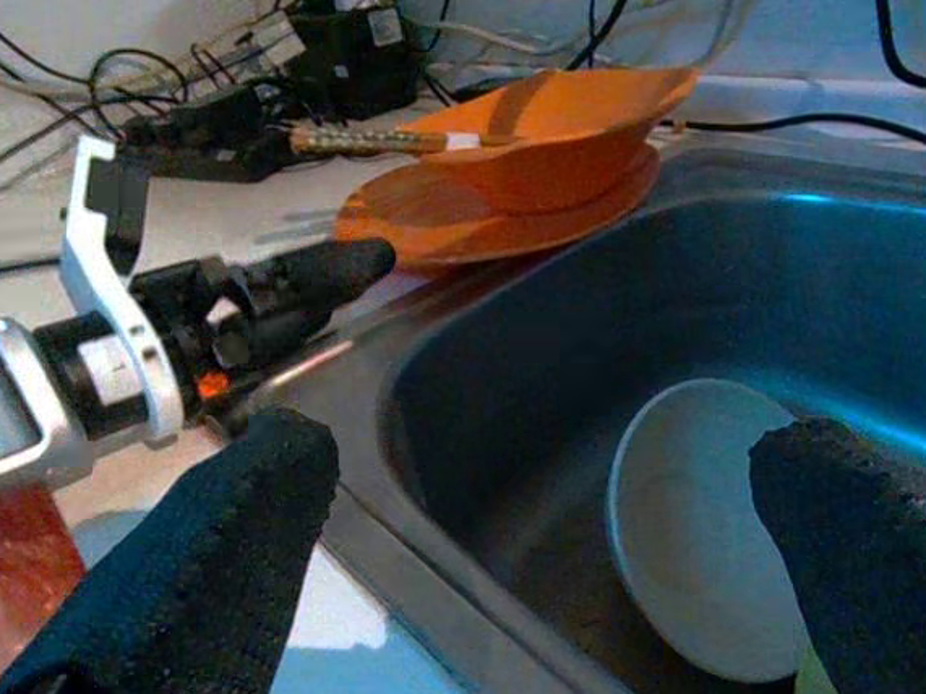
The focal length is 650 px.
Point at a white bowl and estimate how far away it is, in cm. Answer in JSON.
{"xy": [699, 563], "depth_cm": 34.5}
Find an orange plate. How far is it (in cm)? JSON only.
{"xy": [437, 222], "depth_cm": 41.9}
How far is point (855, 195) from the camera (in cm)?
39.9
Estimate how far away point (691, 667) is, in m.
0.340
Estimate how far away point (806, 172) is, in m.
0.423
